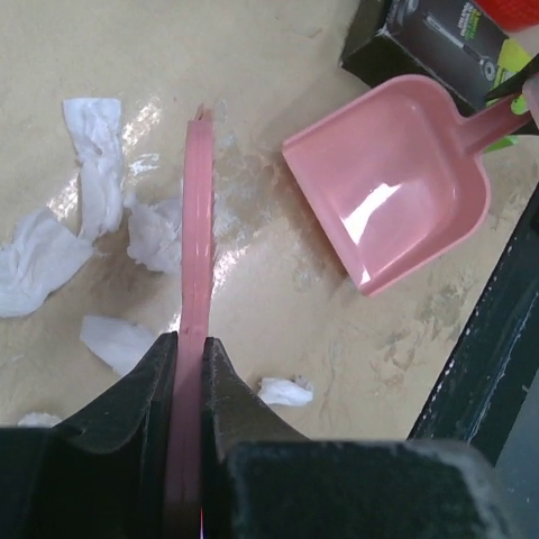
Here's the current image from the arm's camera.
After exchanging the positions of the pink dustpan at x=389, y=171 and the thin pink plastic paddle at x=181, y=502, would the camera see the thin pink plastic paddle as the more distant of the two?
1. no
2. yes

2

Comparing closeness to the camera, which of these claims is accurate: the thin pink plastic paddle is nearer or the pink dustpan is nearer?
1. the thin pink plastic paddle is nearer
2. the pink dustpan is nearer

1

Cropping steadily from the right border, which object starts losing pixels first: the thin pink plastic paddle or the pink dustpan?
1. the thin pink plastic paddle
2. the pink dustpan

2

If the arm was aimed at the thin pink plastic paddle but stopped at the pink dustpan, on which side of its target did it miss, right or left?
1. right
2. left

1

